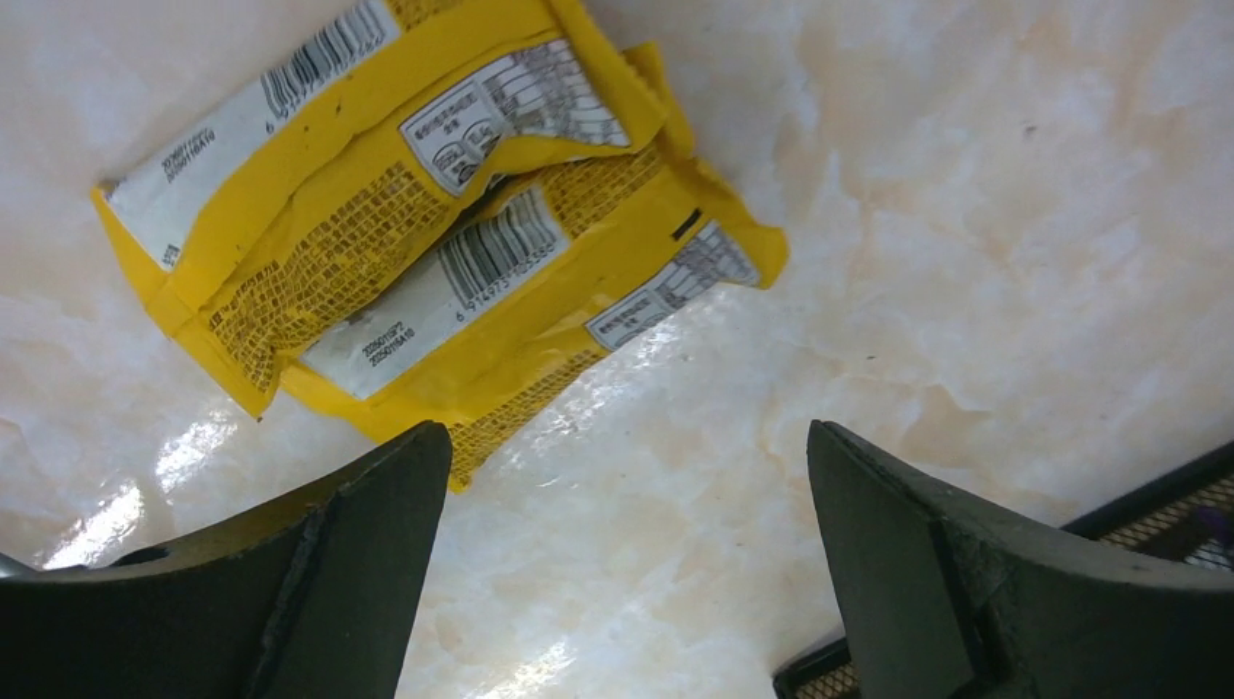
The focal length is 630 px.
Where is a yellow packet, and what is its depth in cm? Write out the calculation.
Pixel: (438, 95)
Edge pixels: (297, 53), (429, 244)
Size in the image = √((429 - 297)² + (244 - 53)²) = 232 px
Actual size ≈ 4.5 cm
Distance = focal length × actual size / size in the image = 630 × 4.5 / 232 = 12.2 cm
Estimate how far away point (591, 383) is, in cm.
19.0
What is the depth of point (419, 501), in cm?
12.6
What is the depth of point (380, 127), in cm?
11.9
